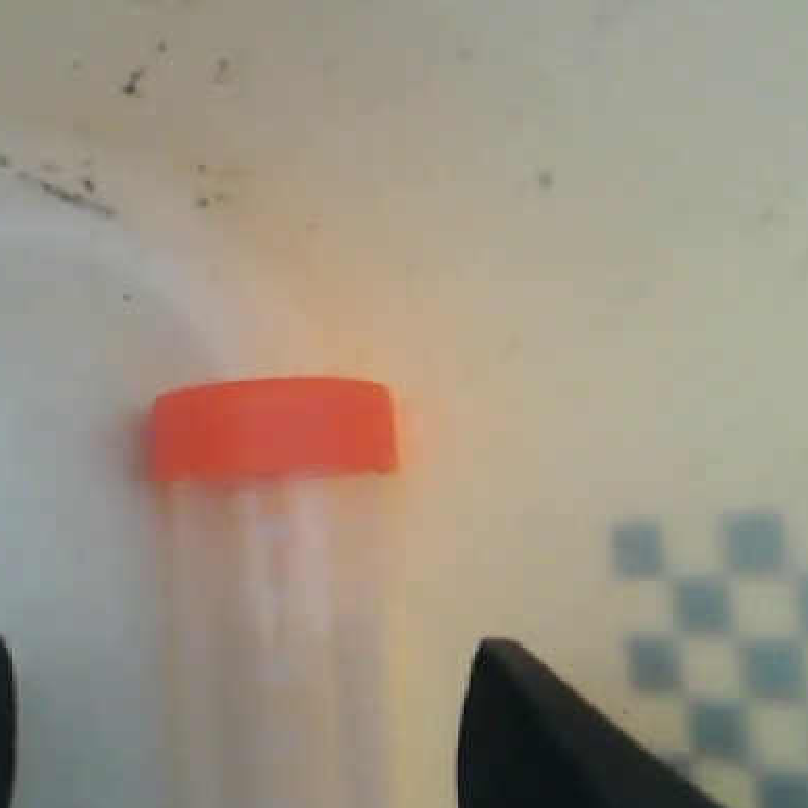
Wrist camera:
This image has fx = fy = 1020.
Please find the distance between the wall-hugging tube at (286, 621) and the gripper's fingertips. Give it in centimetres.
2
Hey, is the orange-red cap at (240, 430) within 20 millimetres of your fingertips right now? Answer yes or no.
No.
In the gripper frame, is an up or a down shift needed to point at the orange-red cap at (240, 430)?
up
